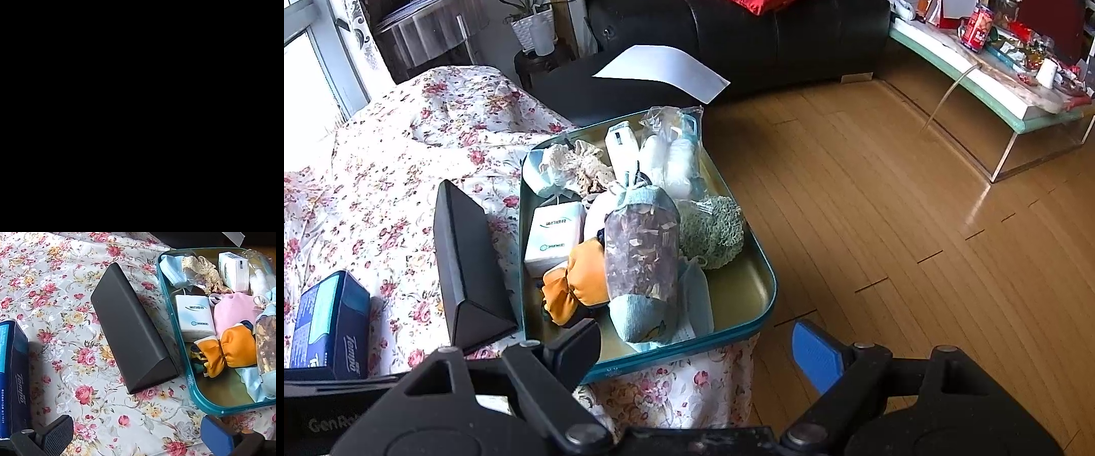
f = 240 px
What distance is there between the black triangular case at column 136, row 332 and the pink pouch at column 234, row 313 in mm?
135 mm.
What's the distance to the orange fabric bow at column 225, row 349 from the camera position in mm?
258 mm.
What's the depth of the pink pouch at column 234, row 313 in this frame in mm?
288 mm.
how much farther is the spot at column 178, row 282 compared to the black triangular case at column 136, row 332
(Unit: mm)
95 mm.
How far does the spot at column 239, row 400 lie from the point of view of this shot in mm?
267 mm.
